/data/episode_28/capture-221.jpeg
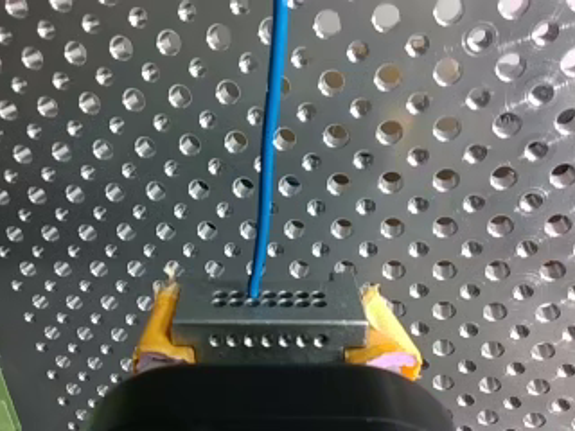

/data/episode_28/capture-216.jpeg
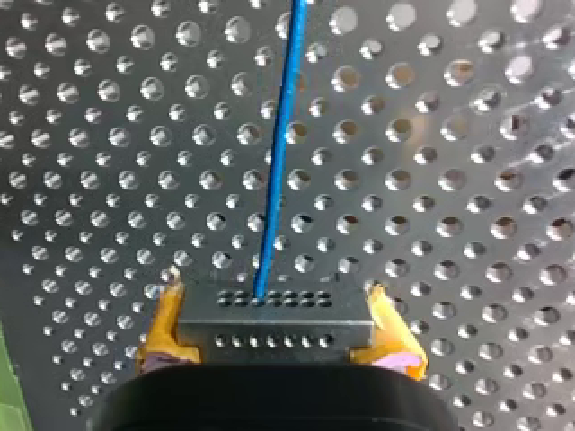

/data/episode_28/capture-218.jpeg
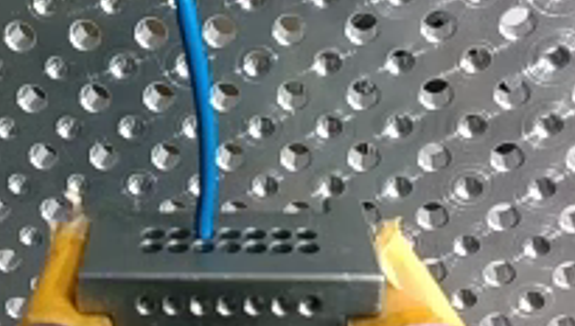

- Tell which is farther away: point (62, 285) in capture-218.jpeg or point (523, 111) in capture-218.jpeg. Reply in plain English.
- Point (523, 111) in capture-218.jpeg sits farther back.
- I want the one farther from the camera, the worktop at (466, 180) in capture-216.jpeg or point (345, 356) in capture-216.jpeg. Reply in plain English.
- I'd go with the worktop at (466, 180) in capture-216.jpeg.
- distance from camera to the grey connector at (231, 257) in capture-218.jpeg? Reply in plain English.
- 12.6 cm.
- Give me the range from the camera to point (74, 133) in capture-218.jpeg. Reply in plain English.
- Its depth is about 25.9 cm.
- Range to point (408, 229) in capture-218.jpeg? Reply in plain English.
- 26.3 cm from the camera.
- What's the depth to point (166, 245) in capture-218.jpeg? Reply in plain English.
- Point (166, 245) in capture-218.jpeg sits about 12.9 cm away.
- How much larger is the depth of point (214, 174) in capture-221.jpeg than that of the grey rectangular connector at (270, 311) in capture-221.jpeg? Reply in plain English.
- by 10.2 cm
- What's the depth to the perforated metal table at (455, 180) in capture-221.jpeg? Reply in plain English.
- The camera is 21.1 cm from the perforated metal table at (455, 180) in capture-221.jpeg.
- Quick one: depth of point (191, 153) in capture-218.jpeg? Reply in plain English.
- Somewhere near 25.7 cm.
